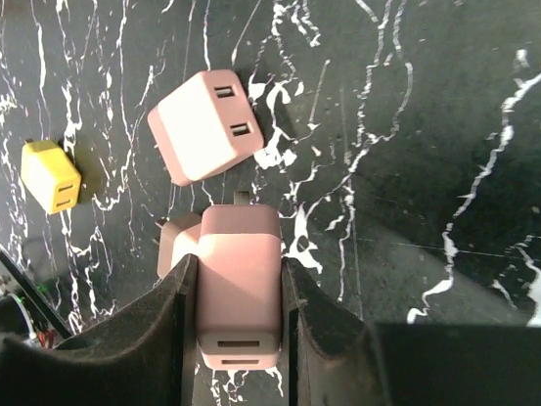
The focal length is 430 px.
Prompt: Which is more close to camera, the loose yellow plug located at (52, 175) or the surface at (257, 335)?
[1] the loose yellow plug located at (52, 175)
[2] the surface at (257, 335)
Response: [2] the surface at (257, 335)

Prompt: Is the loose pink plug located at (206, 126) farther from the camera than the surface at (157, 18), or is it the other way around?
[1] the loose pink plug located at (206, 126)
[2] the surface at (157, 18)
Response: [2] the surface at (157, 18)

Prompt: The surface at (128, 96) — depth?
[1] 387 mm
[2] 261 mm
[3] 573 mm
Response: [2] 261 mm

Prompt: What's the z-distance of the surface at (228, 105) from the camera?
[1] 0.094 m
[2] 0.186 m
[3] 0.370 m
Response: [2] 0.186 m

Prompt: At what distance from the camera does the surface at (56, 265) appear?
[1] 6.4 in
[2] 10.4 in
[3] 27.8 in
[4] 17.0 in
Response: [4] 17.0 in

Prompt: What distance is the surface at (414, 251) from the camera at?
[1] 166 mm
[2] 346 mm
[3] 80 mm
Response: [1] 166 mm

